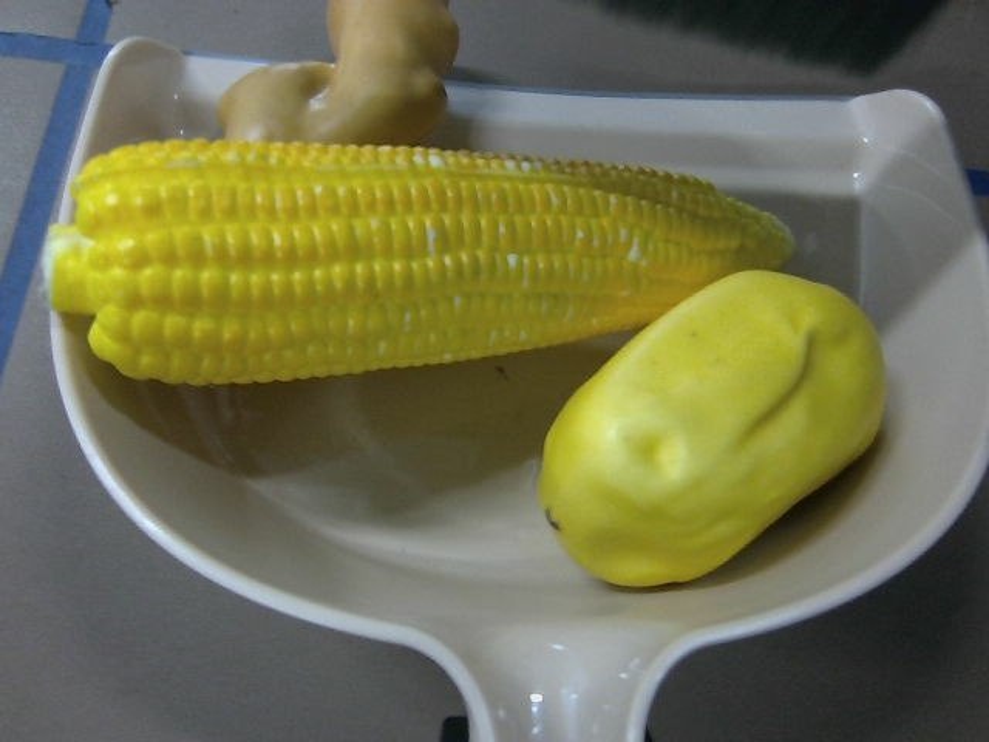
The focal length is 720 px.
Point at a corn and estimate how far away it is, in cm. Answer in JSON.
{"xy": [224, 262], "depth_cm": 14.1}
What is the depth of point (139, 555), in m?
0.21
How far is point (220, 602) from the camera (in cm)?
20.8
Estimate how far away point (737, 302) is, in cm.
16.3
